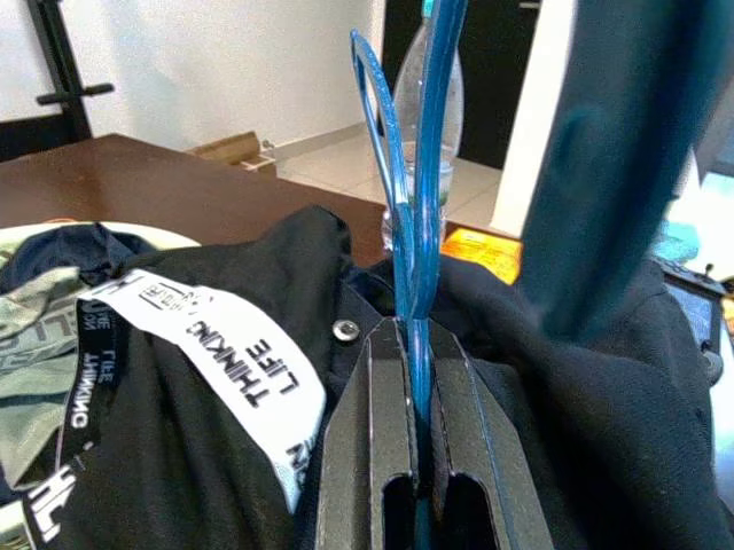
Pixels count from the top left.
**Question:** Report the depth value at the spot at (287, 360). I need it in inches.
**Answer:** 6.7

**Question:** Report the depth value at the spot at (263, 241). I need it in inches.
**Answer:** 9.4

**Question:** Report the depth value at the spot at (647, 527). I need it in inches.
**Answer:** 5.3

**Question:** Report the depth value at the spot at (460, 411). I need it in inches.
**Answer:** 3.0

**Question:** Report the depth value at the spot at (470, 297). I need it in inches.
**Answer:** 8.8

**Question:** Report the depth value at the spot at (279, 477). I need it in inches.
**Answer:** 5.4

